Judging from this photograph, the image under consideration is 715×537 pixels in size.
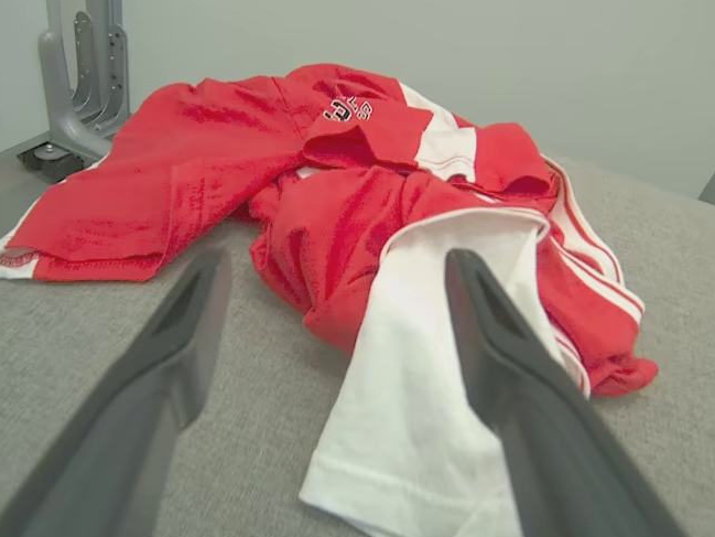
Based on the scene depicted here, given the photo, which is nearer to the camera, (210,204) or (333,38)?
(210,204)

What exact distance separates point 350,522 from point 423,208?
14.3 cm

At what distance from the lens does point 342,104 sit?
1.210 ft

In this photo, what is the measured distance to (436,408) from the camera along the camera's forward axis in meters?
0.198

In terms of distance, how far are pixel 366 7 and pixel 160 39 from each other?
368mm

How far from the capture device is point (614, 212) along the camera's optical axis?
410 millimetres

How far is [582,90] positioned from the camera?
73.9 centimetres

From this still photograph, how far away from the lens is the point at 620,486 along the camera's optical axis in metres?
0.065

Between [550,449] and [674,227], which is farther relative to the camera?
[674,227]

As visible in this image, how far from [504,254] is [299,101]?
0.257 metres

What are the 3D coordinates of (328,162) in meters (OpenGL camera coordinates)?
(-0.017, 0.063, -0.319)

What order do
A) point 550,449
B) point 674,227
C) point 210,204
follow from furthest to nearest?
1. point 674,227
2. point 210,204
3. point 550,449

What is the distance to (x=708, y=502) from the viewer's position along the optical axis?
23.2cm

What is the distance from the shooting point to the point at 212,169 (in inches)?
11.32

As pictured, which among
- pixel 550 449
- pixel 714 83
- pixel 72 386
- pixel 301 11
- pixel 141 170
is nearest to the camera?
pixel 550 449

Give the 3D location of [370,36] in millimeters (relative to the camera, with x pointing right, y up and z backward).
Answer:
(20, 340, -775)

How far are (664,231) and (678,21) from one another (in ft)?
1.381

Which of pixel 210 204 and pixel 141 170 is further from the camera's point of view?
pixel 141 170

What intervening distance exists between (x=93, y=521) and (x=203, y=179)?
239mm

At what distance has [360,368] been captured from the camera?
20.3 centimetres

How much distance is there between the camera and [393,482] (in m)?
0.197

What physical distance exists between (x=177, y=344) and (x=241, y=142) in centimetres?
31.8

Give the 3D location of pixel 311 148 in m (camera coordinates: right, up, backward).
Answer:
(-0.027, 0.072, -0.317)
